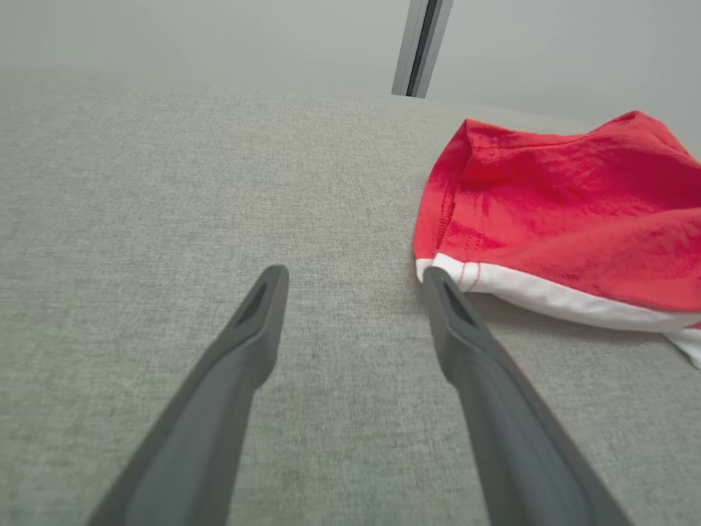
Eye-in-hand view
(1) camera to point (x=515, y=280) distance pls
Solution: 14.9 cm.
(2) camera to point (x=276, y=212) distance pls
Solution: 18.7 cm.
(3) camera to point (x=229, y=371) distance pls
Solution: 7.2 cm.
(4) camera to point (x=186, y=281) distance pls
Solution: 15.2 cm.
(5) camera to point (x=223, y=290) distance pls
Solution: 15.2 cm.
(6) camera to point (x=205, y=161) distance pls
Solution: 21.2 cm.
